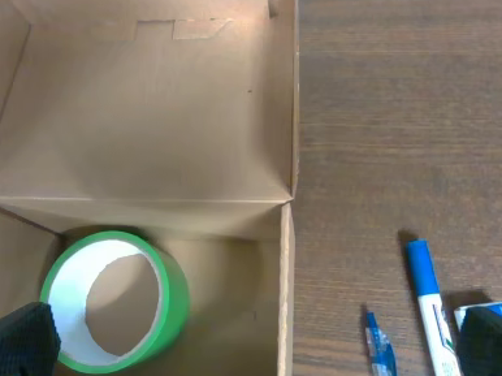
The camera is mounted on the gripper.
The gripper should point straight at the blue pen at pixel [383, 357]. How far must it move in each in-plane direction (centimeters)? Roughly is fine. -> right 8 centimeters; down 16 centimeters
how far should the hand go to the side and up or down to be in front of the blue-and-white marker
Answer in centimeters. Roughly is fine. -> right 12 centimeters; down 15 centimeters
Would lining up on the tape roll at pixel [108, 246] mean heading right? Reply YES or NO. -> NO
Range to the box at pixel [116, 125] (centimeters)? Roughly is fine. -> 26 centimeters
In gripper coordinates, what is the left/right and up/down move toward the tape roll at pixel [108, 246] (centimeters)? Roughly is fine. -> left 11 centimeters; down 10 centimeters
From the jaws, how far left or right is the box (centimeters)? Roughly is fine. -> left 9 centimeters
